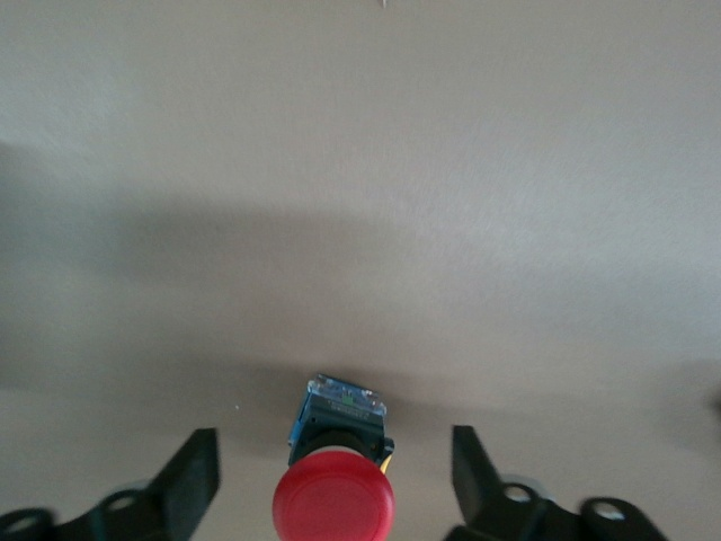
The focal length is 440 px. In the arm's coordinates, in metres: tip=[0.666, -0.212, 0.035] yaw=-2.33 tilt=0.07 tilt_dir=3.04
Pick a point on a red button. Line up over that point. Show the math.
Red button: pixel (335, 500)
Where the gripper would land: (336, 440)
Error right in the picture ≈ 0.001 m
Error up in the picture ≈ -0.001 m
Picture right, in the arm's axes = (cos(yaw), sin(yaw)) = (cos(-2.33), sin(-2.33)) = (-0.688, -0.725)
Picture up, in the arm's axes = (-sin(yaw), cos(yaw)) = (0.725, -0.688)
Move = error right × picture right + error up × picture up = 0.001 × (-0.688, -0.725) + (-0.001) × (0.725, -0.688) = (-0.001, 0.000) m
Target = tip + move = (0.666, -0.212) + (-0.001, 0.000) = (0.665, -0.212) m
Length of the move = √((-0.001)² + 0.000²) = 0.001 m
Lined up already (within 0.02 m)? 0.001 < 0.02, so yes
